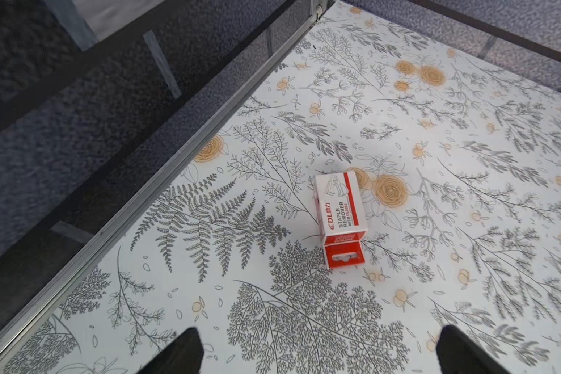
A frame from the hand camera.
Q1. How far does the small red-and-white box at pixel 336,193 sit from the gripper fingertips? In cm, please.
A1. 14.7

